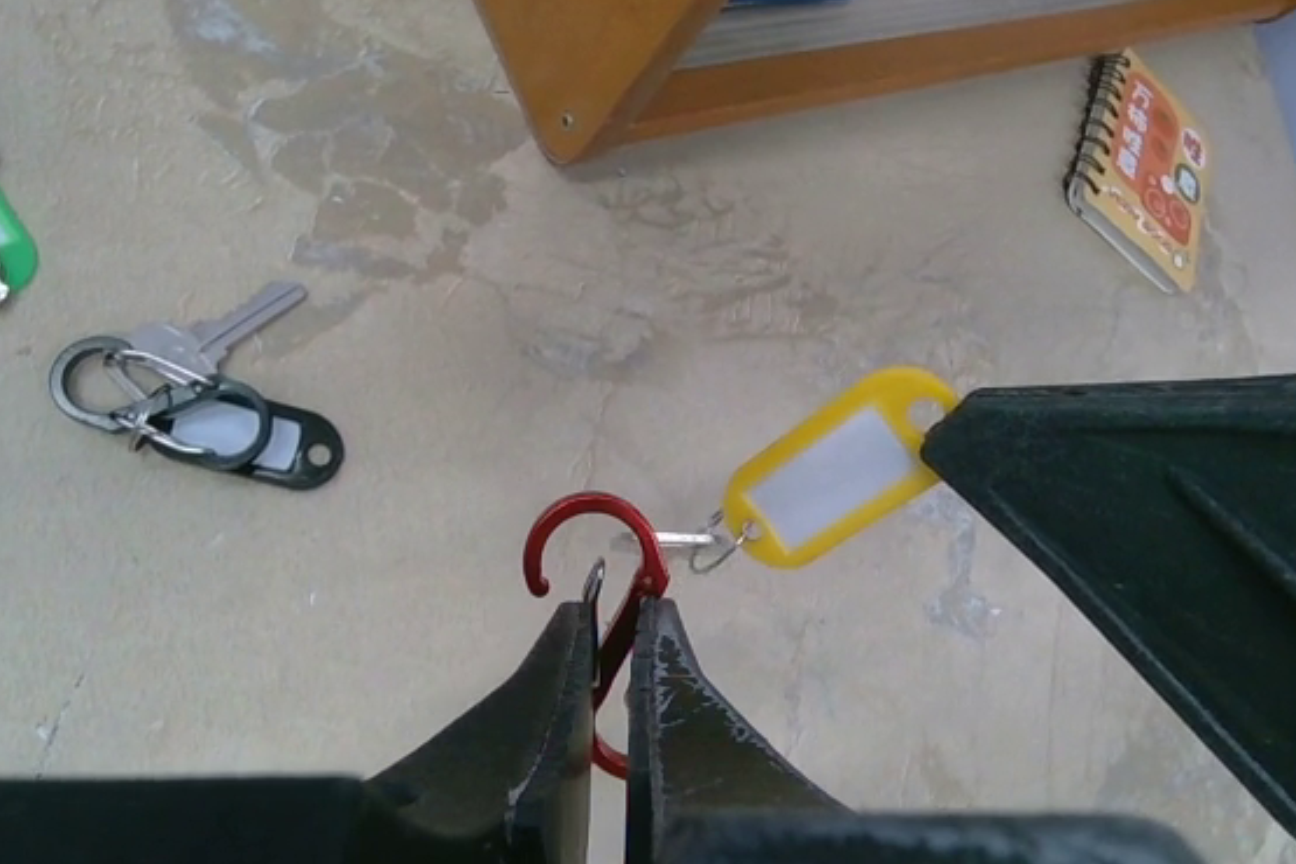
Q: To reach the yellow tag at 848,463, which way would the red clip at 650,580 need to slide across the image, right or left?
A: right
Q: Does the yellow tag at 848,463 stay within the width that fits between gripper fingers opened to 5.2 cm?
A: yes
